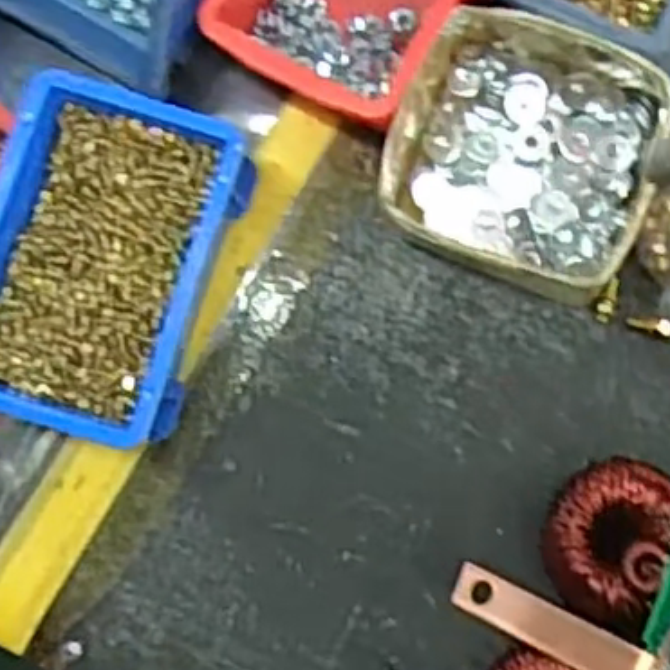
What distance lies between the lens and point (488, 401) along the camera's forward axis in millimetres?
499

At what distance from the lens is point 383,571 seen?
49.7cm

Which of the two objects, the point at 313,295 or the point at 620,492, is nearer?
the point at 620,492

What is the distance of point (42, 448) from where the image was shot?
51.6 cm

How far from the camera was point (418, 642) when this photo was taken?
49.1 centimetres

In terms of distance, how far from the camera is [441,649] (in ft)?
1.60

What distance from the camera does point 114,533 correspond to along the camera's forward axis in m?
0.51

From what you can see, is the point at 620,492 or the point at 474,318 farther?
the point at 474,318

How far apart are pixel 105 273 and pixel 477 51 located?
0.661 feet

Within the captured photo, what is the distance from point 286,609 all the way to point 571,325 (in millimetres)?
187

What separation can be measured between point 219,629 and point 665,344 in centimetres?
24.6

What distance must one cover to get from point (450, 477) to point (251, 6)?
23.9cm

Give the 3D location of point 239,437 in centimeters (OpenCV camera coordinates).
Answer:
(-4.4, 4.8, 51.1)

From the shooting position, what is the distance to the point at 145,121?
1.594ft

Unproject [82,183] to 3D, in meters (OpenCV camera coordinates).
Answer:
(-0.112, -0.068, 0.491)

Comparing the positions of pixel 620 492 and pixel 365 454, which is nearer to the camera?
pixel 620 492

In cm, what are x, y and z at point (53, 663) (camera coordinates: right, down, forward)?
(-12.5, 14.7, 50.0)

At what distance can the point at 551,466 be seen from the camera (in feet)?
1.60

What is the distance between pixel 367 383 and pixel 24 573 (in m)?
0.18

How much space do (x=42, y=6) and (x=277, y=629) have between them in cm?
30.9

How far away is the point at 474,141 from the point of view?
1.642 feet
